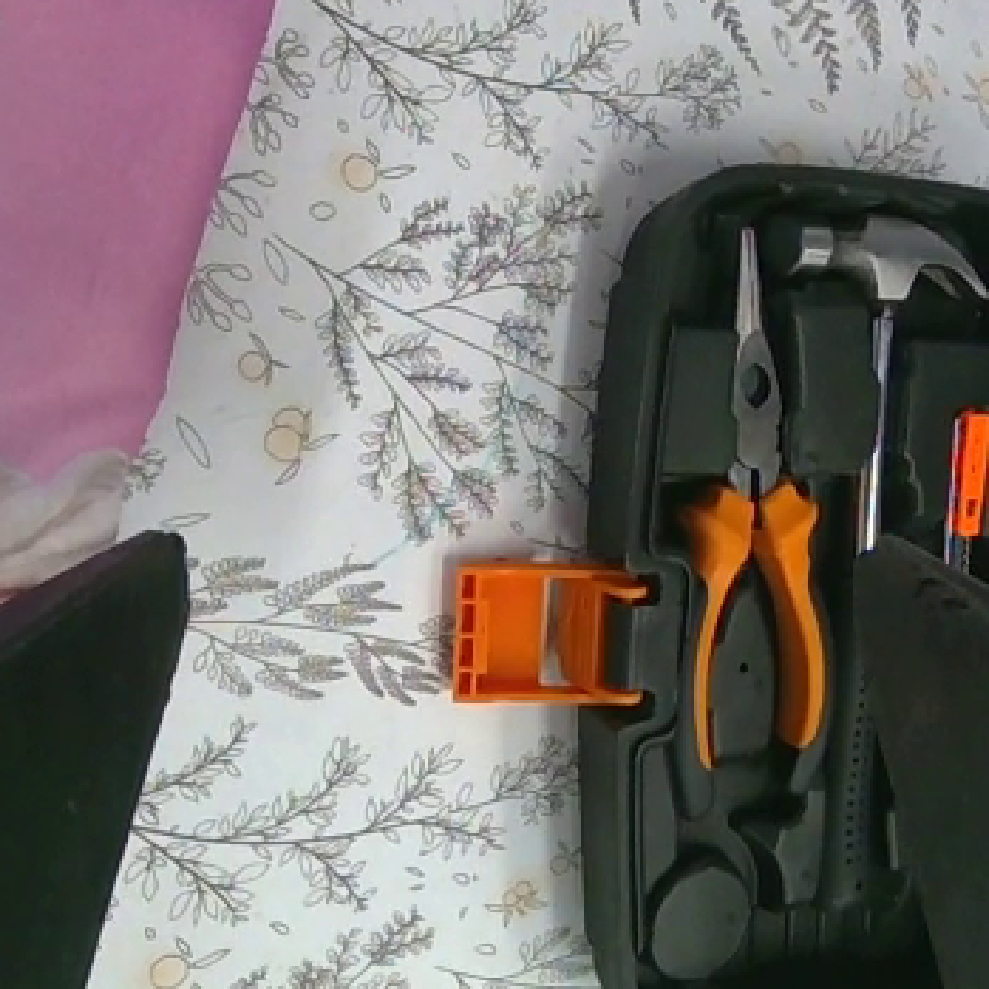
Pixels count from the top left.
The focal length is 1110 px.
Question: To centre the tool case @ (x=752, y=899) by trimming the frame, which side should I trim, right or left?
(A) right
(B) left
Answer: B

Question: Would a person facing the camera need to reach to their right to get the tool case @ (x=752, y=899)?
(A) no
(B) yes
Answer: A

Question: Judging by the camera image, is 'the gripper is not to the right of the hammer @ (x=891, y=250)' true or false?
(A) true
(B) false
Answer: A

